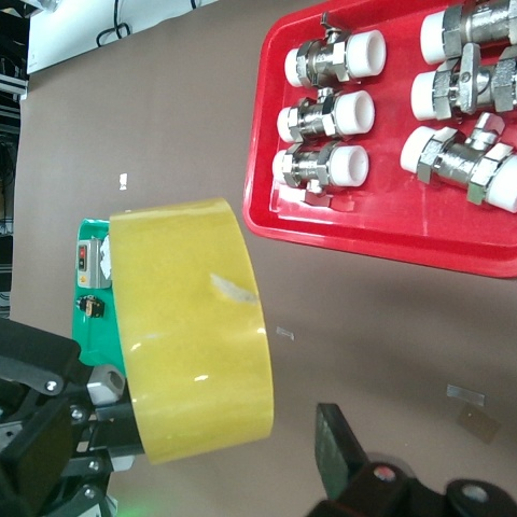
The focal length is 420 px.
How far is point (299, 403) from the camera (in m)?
0.508
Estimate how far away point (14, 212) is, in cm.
135.7
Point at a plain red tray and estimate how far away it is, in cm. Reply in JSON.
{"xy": [396, 218], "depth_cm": 41.5}
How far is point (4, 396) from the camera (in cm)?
17.8
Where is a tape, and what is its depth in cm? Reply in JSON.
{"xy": [187, 306], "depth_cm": 13.1}
